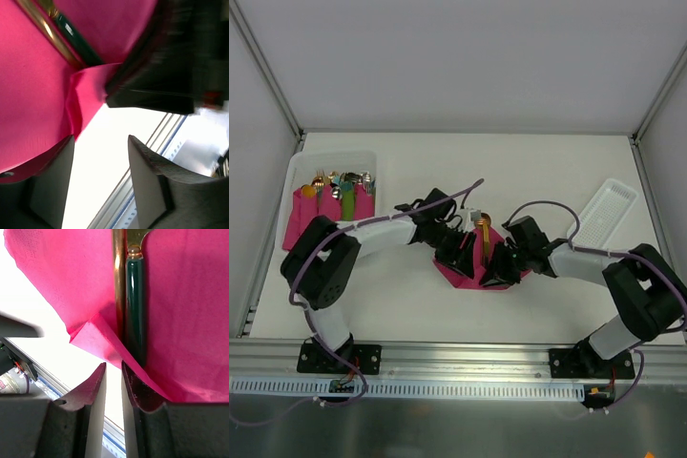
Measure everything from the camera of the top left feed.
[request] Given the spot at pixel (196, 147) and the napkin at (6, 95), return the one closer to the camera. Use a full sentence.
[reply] Looking at the spot at pixel (196, 147) and the napkin at (6, 95), the camera sits closer to the napkin at (6, 95).
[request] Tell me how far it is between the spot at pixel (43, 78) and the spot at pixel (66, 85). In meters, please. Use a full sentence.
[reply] Going straight from the spot at pixel (43, 78) to the spot at pixel (66, 85) covers 0.023 m.
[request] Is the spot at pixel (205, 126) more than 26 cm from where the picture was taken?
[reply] Yes
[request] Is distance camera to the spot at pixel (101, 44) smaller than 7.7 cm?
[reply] No
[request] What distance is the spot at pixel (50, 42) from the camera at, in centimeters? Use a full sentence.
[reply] Looking through the camera, the spot at pixel (50, 42) is about 14.2 cm away.
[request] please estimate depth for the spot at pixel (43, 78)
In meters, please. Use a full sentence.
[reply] The spot at pixel (43, 78) is at a depth of 0.147 m.
